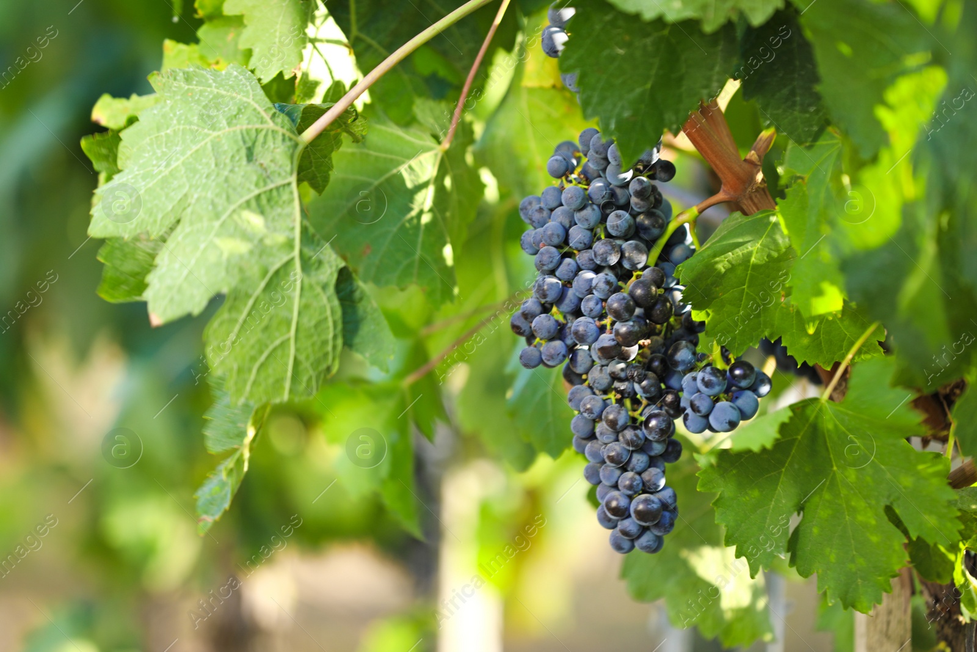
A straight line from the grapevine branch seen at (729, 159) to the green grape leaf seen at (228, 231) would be 23.1 cm long.
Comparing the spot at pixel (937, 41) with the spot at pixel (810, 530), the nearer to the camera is the spot at pixel (937, 41).
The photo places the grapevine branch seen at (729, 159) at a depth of 44.9 cm.
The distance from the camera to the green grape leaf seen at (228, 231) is 41.6 cm.
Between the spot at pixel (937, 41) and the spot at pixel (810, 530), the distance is 21.8 cm.
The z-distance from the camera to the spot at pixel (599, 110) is 38.9 cm.
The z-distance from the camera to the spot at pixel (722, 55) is 38.3 cm.
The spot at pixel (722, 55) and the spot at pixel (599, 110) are 5.3 cm apart.
